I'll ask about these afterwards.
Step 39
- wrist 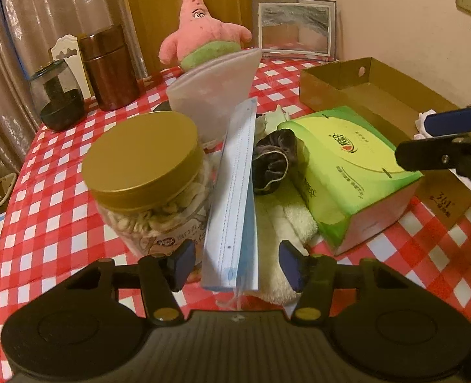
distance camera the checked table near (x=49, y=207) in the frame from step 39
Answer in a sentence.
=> The checked table near (x=49, y=207) in the frame from step 39 lies at roughly 31.3cm from the camera.
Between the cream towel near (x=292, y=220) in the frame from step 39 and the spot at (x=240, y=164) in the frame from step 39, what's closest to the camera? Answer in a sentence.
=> Of the cream towel near (x=292, y=220) in the frame from step 39 and the spot at (x=240, y=164) in the frame from step 39, the one in front from the camera's view is the spot at (x=240, y=164) in the frame from step 39.
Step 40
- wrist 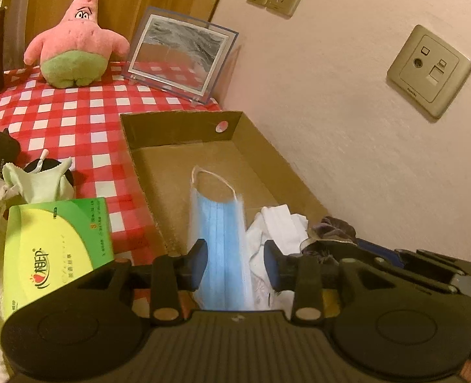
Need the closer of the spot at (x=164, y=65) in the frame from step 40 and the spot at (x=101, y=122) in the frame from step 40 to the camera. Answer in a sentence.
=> In the comparison between the spot at (x=164, y=65) in the frame from step 40 and the spot at (x=101, y=122) in the frame from step 40, the closer to the camera is the spot at (x=101, y=122) in the frame from step 40.
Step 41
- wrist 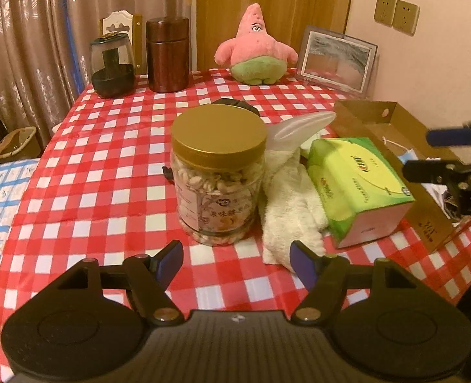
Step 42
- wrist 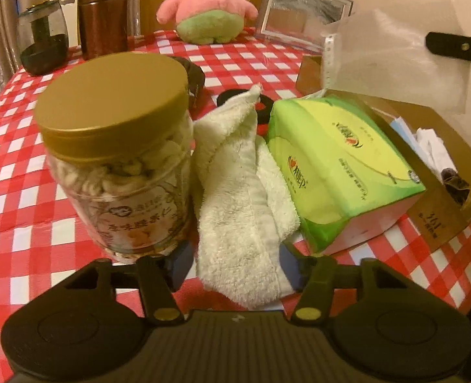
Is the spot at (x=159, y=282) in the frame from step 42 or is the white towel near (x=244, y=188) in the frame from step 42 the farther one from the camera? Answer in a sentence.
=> Of the pair the spot at (x=159, y=282) in the frame from step 42 and the white towel near (x=244, y=188) in the frame from step 42, the one farther out is the white towel near (x=244, y=188) in the frame from step 42.
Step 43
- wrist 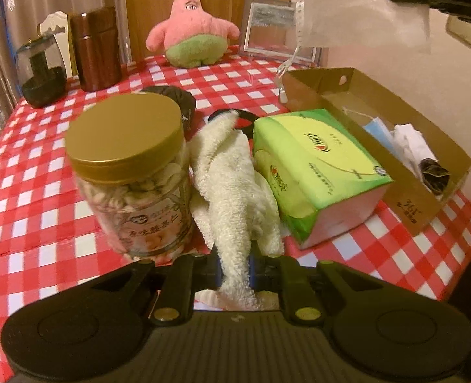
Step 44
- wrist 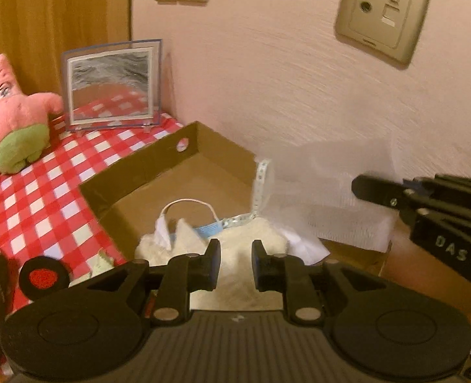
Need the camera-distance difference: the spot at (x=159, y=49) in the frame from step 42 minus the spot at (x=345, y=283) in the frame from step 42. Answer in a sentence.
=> From the camera, the spot at (x=159, y=49) in the frame from step 42 is more distant than the spot at (x=345, y=283) in the frame from step 42 by 35.8cm.
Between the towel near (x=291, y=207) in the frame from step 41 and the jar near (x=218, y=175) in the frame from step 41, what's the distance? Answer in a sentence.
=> The towel near (x=291, y=207) in the frame from step 41 and the jar near (x=218, y=175) in the frame from step 41 sit about 10.2cm from each other.
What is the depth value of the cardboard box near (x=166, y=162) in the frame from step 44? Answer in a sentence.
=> From the lens, the cardboard box near (x=166, y=162) in the frame from step 44 is about 36.9cm away.
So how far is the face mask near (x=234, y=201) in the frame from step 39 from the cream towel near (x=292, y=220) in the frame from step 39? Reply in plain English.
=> Straight-line distance, the face mask near (x=234, y=201) in the frame from step 39 to the cream towel near (x=292, y=220) in the frame from step 39: 7.5cm.
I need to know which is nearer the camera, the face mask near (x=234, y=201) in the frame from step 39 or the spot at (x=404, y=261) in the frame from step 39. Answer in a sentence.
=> Of the face mask near (x=234, y=201) in the frame from step 39 and the spot at (x=404, y=261) in the frame from step 39, the one in front from the camera's view is the face mask near (x=234, y=201) in the frame from step 39.
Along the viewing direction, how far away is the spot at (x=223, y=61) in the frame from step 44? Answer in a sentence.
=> Along the camera's viewing axis, the spot at (x=223, y=61) in the frame from step 44 is 33.4cm out.
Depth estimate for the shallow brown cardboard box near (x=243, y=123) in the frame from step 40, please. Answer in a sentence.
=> In camera coordinates, the shallow brown cardboard box near (x=243, y=123) in the frame from step 40 has a depth of 41.2cm.
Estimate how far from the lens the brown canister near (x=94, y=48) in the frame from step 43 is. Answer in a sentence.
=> The camera's distance to the brown canister near (x=94, y=48) in the frame from step 43 comes out to 39.4cm.
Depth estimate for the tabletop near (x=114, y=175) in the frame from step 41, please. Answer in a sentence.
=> The range from the camera to the tabletop near (x=114, y=175) in the frame from step 41 is 36.1cm.
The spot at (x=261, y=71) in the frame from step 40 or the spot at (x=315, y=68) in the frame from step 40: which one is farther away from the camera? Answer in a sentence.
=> Of the pair the spot at (x=261, y=71) in the frame from step 40 and the spot at (x=315, y=68) in the frame from step 40, the one farther out is the spot at (x=261, y=71) in the frame from step 40.
